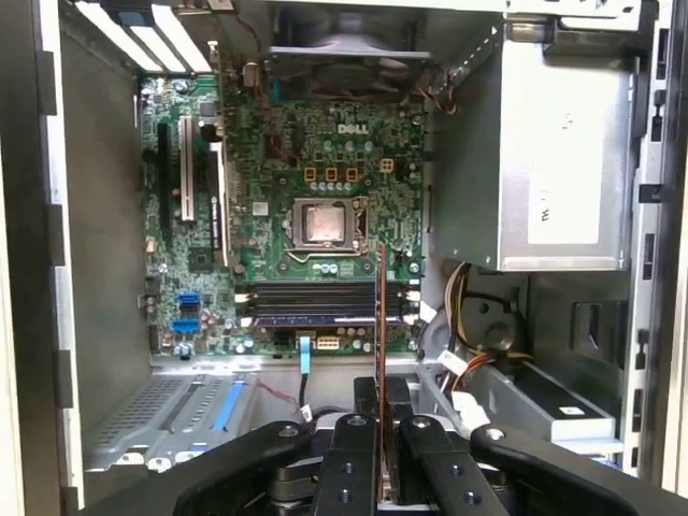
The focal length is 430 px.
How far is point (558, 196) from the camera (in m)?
0.245
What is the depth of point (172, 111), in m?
0.361
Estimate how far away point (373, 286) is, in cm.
38.2
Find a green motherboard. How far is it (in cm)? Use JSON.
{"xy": [318, 183], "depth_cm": 37.5}
